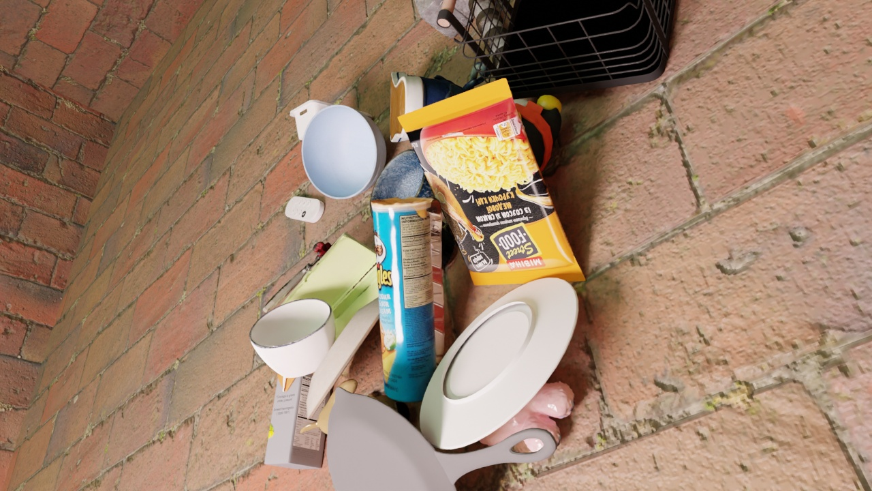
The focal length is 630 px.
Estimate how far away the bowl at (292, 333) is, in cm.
85.8
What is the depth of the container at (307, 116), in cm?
109.9
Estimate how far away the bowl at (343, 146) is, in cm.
102.2
